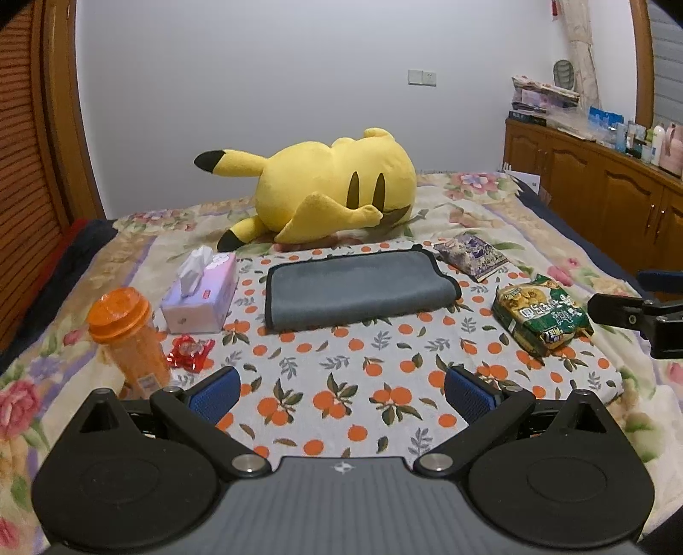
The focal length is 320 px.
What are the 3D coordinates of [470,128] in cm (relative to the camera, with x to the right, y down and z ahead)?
(77.9, -103.1, 166.4)

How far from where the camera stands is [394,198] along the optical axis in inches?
27.83

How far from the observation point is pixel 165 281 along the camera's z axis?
2.014 feet

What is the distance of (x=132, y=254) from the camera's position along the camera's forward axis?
67.6 cm

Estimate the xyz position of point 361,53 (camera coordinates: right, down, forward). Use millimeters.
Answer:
(94, -1300, 1345)

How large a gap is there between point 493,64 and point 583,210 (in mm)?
1061

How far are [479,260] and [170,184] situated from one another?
1.72 meters

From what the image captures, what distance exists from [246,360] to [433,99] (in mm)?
1790

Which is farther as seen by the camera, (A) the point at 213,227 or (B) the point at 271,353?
(A) the point at 213,227

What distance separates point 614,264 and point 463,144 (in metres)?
1.38

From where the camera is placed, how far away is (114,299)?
11.53 inches

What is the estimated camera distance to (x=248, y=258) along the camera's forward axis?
2.132 feet

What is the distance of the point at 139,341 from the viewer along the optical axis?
0.963 feet

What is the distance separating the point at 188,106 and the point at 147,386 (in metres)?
1.64

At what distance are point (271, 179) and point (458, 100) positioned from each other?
1525 millimetres

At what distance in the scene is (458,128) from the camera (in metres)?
1.66

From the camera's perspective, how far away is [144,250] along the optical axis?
2.307ft

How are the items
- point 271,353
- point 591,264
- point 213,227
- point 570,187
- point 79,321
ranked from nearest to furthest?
point 271,353 → point 79,321 → point 591,264 → point 213,227 → point 570,187

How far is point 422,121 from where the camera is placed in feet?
5.29

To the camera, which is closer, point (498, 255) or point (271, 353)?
point (271, 353)

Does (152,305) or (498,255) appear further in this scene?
(498,255)

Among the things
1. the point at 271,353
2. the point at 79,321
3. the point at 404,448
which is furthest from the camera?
the point at 79,321

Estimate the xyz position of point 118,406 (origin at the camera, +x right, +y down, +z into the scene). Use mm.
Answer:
(-67, 33, 72)
